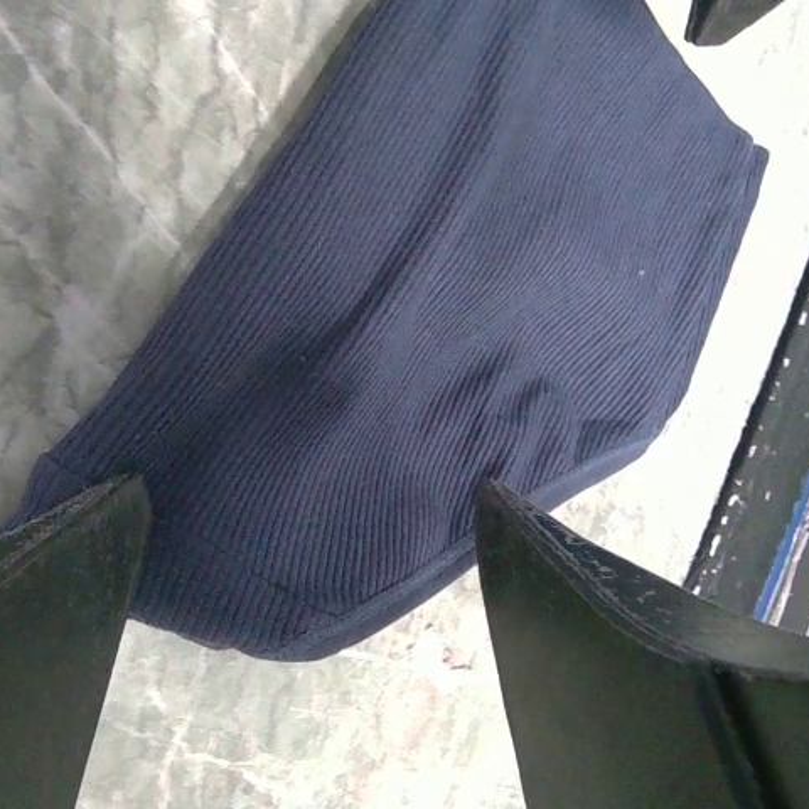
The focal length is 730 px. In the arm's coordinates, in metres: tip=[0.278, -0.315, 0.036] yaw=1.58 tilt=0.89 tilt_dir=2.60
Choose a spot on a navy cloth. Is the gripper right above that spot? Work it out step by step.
Navy cloth: pixel (427, 336)
Going straight down, the gripper lands at: (265, 476)
Gap right in the image ≈ 0.047 m
Gap up in the image ≈ 0.030 m
Image right, in the arm's axes = (cos(yaw), sin(yaw)) = (cos(1.58), sin(1.58)) = (-0.009, 1.000)
Image up, in the arm's axes = (-sin(yaw), cos(yaw)) = (-1.000, -0.009)
Move = gap right · image right + gap up · image up = 0.047 · (-0.009, 1.000) + 0.030 · (-1.000, -0.009) = (-0.030, 0.047) m
Goal = tip + move = (0.278, -0.315) + (-0.030, 0.047) = (0.248, -0.268) m
Length of the move = √((-0.030)² + 0.047²) = 0.056 m
Lined up (within 0.02 m)? 0.056 ≥ 0.02, so no
